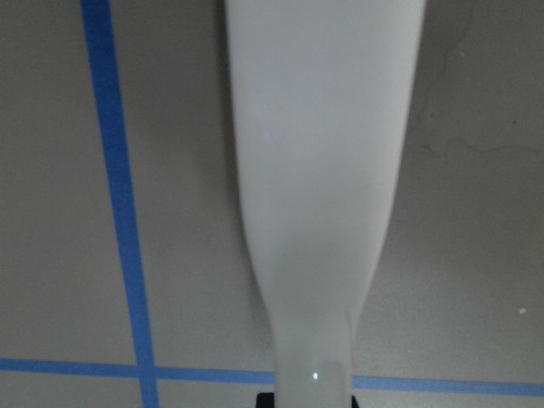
Identify the one closer to the camera: the surface at <82, 382> or the surface at <353, 30>. the surface at <353, 30>
Which of the surface at <516, 56> and the surface at <441, 252> is at the greater distance from the camera? the surface at <441, 252>
Guess how far the surface at <300, 271> is from the lens. Report lengths in mm. 147 mm
What's the length of the vector from the surface at <528, 95> to the surface at <82, 382>? Report lengths in mm. 263 mm
What is the direct line distance between the surface at <353, 30> and the surface at <441, 252>? Report lengths in mm. 109 mm
What's the distance from my viewpoint to the surface at <528, 95>? Report lengths in mm. 146 mm
